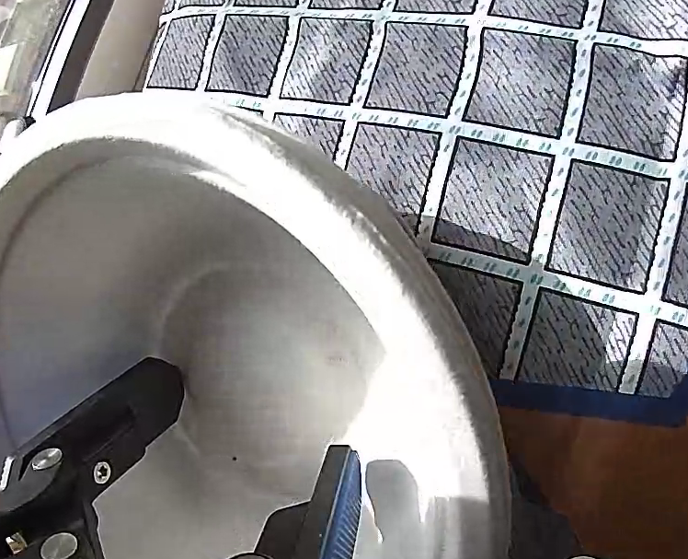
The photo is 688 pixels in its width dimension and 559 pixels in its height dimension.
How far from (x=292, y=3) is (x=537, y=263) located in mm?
151

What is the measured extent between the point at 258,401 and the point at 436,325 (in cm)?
7.6

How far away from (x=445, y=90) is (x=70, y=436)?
0.16m

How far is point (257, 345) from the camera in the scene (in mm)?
138

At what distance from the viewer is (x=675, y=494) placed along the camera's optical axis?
0.465 ft

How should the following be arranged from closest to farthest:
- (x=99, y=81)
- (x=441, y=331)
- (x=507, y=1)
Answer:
(x=441, y=331) → (x=507, y=1) → (x=99, y=81)

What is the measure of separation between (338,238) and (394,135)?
128mm

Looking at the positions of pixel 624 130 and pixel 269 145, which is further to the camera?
pixel 624 130

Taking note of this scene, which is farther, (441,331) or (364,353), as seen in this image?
(364,353)

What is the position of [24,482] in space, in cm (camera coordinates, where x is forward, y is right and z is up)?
(9.2, -6.3, -3.8)

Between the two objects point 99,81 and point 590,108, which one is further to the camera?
point 99,81

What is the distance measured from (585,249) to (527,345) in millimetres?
35

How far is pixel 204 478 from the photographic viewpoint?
0.484 ft

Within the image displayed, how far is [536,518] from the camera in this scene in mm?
85

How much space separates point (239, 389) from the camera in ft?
0.47

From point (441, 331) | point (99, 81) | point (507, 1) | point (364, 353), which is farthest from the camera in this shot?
point (99, 81)

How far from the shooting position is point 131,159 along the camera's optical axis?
0.11m

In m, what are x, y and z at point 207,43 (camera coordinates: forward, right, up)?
(0.236, -0.064, 0.106)

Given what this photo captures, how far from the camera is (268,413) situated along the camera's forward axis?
0.460 feet

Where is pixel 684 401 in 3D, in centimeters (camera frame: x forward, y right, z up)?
(14.3, 10.0, -3.6)

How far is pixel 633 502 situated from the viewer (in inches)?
5.82

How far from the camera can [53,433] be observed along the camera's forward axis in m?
0.11

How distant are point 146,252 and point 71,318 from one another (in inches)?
1.08
